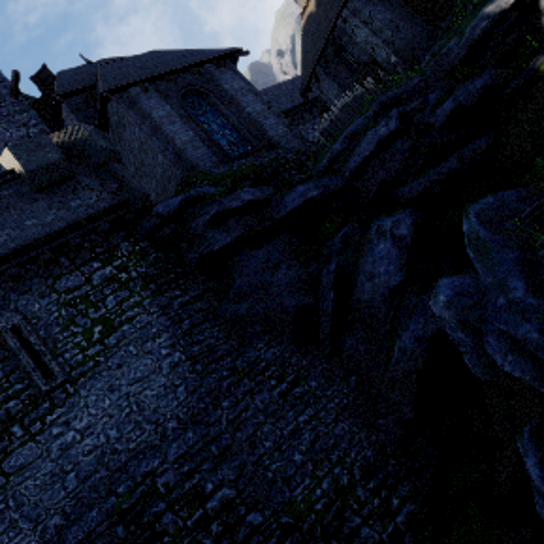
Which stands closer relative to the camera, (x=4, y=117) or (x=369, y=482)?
(x=369, y=482)

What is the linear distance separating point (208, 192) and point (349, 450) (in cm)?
951

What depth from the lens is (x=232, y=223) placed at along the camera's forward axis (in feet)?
68.0

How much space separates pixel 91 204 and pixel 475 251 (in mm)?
12600

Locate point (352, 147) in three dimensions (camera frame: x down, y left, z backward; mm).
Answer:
(-4532, -2953, -21101)

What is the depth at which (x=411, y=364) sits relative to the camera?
59.2ft

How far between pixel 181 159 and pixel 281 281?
265 inches

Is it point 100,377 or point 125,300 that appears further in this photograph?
point 125,300

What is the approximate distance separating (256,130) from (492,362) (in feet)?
47.2

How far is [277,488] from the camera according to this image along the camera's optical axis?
57.9ft

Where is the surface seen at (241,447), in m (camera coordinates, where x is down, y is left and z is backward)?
(4.76, 0.73, -18.15)

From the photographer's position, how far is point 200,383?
19.2 m

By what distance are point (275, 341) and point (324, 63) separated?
16.5 metres

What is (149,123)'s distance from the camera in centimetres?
2358

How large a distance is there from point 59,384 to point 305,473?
285 inches

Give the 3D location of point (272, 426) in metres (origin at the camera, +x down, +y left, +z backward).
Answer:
(4.33, -0.12, -18.54)

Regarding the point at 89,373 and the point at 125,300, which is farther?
the point at 125,300

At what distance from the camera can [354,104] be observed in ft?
81.3

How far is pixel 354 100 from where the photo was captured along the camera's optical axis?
24895mm

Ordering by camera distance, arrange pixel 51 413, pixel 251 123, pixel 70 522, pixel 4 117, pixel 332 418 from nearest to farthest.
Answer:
pixel 70 522 < pixel 51 413 < pixel 332 418 < pixel 251 123 < pixel 4 117

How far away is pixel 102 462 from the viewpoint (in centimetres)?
1743

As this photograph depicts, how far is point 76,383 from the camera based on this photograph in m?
18.2

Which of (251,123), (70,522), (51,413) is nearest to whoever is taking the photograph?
(70,522)
